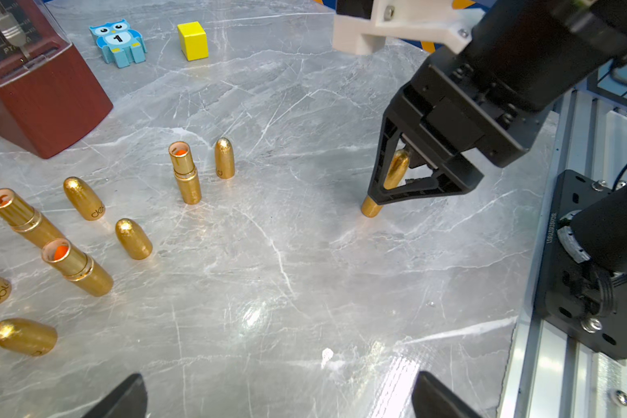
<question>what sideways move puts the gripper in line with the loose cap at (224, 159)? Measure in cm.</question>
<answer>Left: 5.4 cm</answer>
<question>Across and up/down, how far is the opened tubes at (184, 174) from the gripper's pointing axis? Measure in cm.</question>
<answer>Left: 8.1 cm, then up: 2.5 cm</answer>
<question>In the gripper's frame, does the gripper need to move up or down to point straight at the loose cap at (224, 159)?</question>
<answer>Up</answer>
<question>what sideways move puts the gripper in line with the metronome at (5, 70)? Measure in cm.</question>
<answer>Left: 22.4 cm</answer>
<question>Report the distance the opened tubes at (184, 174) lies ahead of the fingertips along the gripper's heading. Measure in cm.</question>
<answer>16.2 cm</answer>
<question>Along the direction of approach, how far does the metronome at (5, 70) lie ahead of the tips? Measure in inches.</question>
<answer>7.5 in</answer>
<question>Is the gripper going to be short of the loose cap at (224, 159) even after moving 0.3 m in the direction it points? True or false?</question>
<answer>False</answer>
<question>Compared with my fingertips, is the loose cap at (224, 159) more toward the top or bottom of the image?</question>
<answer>Top</answer>
